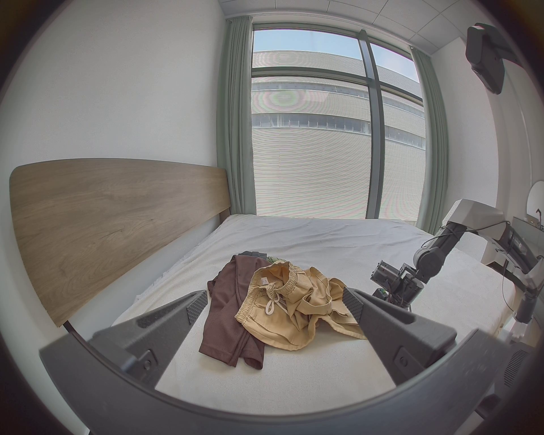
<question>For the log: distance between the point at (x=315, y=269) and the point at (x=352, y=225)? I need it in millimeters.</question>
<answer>939mm</answer>
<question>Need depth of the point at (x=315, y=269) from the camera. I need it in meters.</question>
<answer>0.483m</answer>
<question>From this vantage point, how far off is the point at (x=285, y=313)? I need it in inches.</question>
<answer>14.9in</answer>
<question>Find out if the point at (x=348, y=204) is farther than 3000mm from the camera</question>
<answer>no</answer>
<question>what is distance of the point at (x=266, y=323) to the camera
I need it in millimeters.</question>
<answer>334mm</answer>
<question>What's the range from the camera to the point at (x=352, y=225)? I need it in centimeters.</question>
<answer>121.7cm</answer>
